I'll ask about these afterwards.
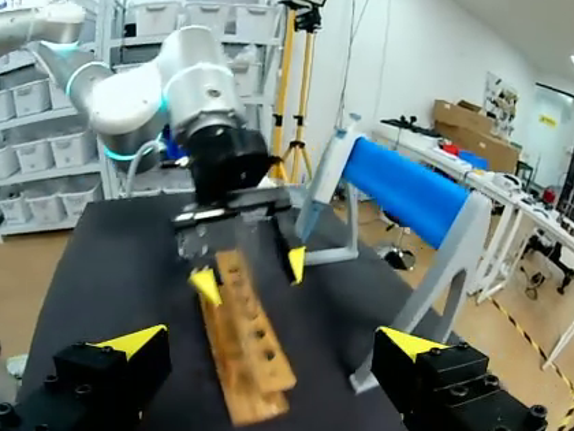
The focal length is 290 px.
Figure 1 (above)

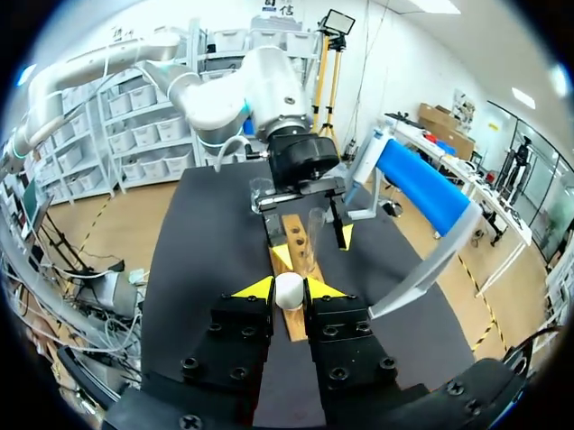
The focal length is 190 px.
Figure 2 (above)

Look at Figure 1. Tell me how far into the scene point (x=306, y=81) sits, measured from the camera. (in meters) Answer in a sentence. The depth is 1.99 metres.
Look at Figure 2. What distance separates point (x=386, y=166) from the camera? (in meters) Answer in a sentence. That's 0.33 metres.
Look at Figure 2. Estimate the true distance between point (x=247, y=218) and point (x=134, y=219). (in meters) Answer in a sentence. It comes to 1.76 metres.
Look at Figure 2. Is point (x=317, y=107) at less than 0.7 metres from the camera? nope
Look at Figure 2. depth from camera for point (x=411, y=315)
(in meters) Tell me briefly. Roughly 0.31 metres from the viewpoint.
